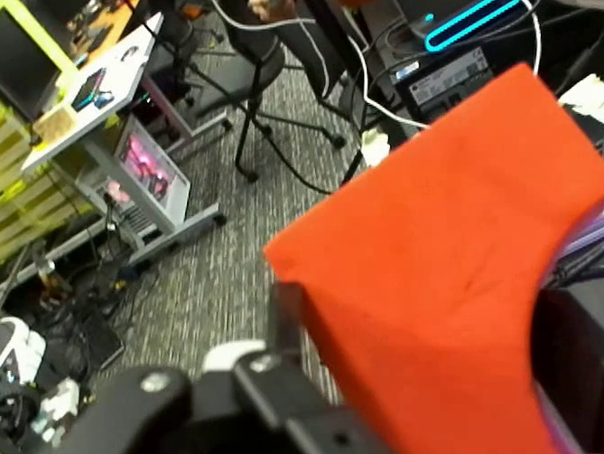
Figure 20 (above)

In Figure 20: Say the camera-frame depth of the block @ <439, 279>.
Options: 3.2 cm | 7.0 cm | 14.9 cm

14.9 cm

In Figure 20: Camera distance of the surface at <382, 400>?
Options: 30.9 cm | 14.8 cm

14.8 cm

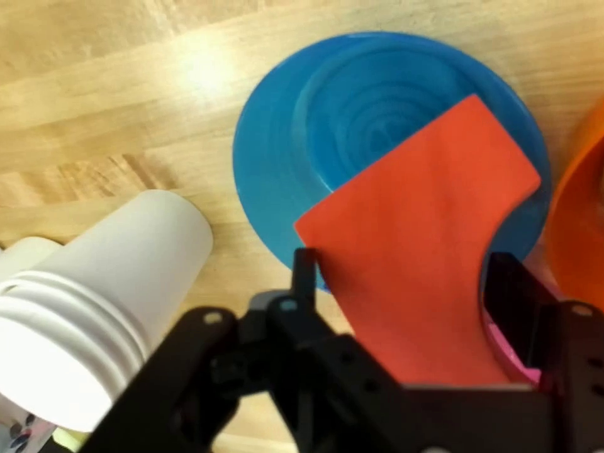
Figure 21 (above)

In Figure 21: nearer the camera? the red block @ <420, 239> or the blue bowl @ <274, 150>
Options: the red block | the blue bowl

the red block

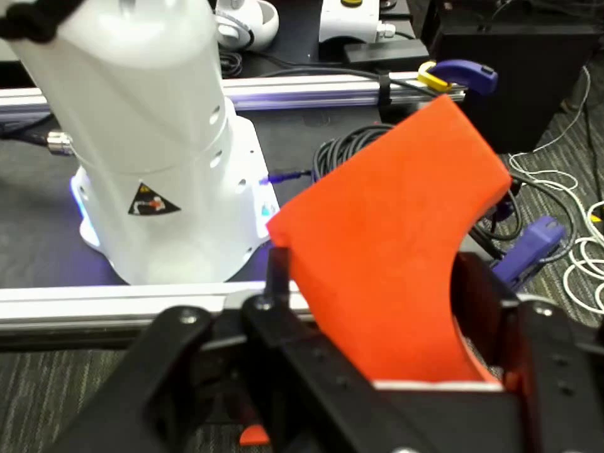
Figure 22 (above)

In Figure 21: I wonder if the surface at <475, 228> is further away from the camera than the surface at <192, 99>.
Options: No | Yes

No

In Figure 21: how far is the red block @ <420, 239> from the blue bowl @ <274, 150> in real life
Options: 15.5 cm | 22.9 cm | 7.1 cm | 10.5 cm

10.5 cm

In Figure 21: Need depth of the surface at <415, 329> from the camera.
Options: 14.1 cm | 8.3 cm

14.1 cm

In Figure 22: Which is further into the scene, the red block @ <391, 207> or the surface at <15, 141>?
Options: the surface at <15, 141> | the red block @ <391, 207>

the surface at <15, 141>

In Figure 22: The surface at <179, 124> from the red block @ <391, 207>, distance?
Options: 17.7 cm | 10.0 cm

17.7 cm

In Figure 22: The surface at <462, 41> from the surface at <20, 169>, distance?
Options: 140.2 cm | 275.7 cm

140.2 cm

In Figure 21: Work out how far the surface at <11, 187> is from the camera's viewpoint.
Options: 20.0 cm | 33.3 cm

33.3 cm

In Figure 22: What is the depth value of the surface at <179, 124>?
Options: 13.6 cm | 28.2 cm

28.2 cm

